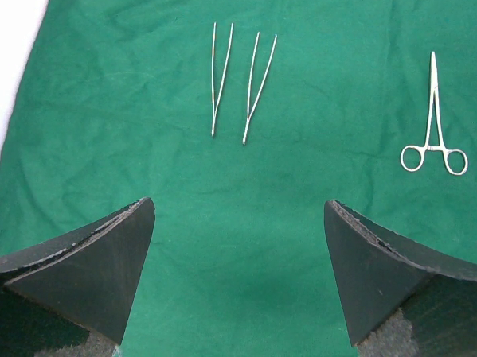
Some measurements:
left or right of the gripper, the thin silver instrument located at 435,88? right
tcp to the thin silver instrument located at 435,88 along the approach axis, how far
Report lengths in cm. 21.0 centimetres
